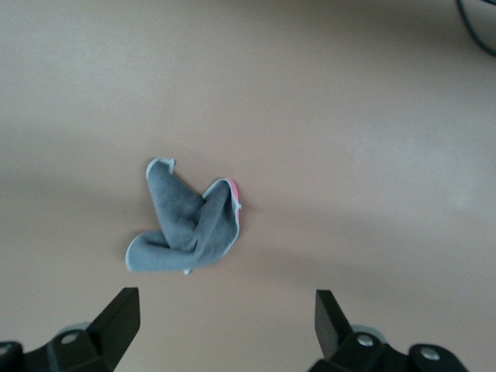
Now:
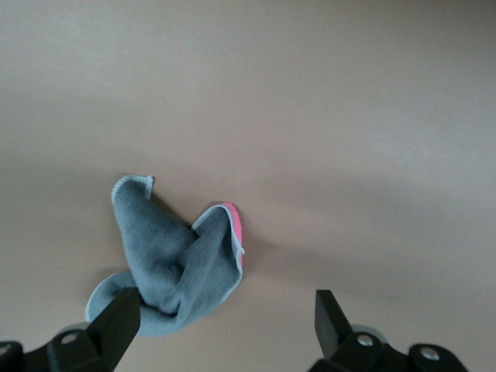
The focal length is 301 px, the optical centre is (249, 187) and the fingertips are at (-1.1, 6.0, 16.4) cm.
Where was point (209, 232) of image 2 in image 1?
[215, 197]
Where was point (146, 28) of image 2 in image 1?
[172, 57]
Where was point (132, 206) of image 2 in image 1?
[161, 178]
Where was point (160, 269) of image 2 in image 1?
[182, 221]
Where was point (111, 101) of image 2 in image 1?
[146, 106]
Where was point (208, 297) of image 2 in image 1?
[214, 248]
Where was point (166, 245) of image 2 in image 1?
[185, 206]
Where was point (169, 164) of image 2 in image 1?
[186, 151]
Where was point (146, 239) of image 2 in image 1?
[171, 201]
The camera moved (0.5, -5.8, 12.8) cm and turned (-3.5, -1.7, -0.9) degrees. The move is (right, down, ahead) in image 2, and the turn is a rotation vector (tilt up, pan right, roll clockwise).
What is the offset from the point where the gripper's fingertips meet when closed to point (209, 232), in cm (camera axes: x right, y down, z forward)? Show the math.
Match in image 1: (215, 197)
Lens distortion: small
With the camera's turn undone = (215, 197) rotated by (3.5, 1.7, 0.9) degrees = (224, 178)
Parallax in y = 178 − 232 = -54 px
Pixels from centre = 178 − 187 = -9 px
Depth = (focal length × move down − pixels from centre × move ahead) / parallax = (301 × (-5.8) − (-9) × 12.8) / (-54) = (-1745.8 − (-115.2)) / (-54) = -1630.6 / (-54) = 30.2 cm
Right of the camera = (x − centre x) × depth / focal length = (209 − 249) × 30.2 / 301 = -4.0 cm
Down from the camera = (y − centre y) × depth / focal length = (232 − 187) × 30.2 / 301 = 4.5 cm
Offset = (right, down, depth) − fingertips = (-4.0, 4.5, 30.2) − (-1.1, 6.0, 16.4) = (-2.9, -1.5, 13.8) cm
Would the fingertips close on that exact spot? no
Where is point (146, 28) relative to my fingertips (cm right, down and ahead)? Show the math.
Match in image 1: (172, 57)
Lens distortion: small
With the camera's turn undone = (172, 57) rotated by (3.5, 1.7, 0.9) degrees = (182, 34)
Parallax in x = 182 − 146 = 36 px
Pixels from centre = 182 − 249 = -67 px
Depth = (focal length × move right − pixels from centre × move ahead) / parallax = (301 × 0.5 − (-67) × 12.8) / 36 = (150.5 − (-857.6)) / 36 = 1008.1 / 36 = 28.0 cm
Right of the camera ≈ -9.8 cm
Down from the camera ≈ -14.9 cm
Offset = (right, down, depth) − fingertips = (-9.8, -14.9, 28.0) − (-1.1, 6.0, 16.4) = (-8.7, -20.9, 11.6) cm
Would the fingertips close on that exact spot? no
